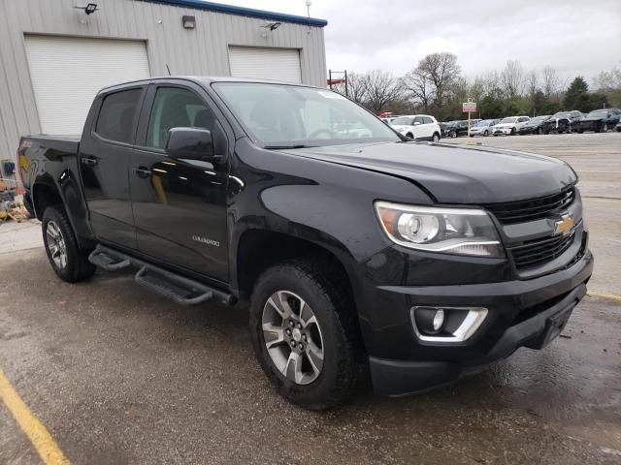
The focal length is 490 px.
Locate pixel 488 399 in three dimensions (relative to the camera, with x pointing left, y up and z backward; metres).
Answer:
(-1.01, -0.95, -2.81)

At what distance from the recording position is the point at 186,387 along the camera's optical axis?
3.07 metres

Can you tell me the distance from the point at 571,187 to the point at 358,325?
4.69ft

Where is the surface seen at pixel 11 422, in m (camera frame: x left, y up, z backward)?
(1.67, -1.06, -2.75)

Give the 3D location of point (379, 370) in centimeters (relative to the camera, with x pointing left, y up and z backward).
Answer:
(-32, -64, -229)

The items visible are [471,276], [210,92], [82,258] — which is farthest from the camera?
[82,258]

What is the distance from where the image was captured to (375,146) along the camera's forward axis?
10.6 feet

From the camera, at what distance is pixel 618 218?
22.8 feet

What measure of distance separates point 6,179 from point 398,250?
11.3 meters

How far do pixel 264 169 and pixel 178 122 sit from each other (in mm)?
1190

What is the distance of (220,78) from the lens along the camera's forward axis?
11.6 feet

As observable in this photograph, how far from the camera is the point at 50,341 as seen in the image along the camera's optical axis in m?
3.83

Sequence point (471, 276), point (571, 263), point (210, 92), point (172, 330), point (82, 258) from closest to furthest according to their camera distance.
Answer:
point (471, 276)
point (571, 263)
point (210, 92)
point (172, 330)
point (82, 258)

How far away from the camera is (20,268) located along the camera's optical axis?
6031 millimetres

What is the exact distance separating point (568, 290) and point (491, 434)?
0.82m

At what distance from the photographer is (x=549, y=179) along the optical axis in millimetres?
2498

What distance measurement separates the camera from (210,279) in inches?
130

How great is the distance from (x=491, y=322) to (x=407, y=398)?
968 mm

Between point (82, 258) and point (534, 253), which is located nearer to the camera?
point (534, 253)

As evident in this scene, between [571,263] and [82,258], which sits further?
[82,258]

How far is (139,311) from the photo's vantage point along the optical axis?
4.42 metres

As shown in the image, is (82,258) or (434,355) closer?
(434,355)

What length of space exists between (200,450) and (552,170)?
2.32 meters
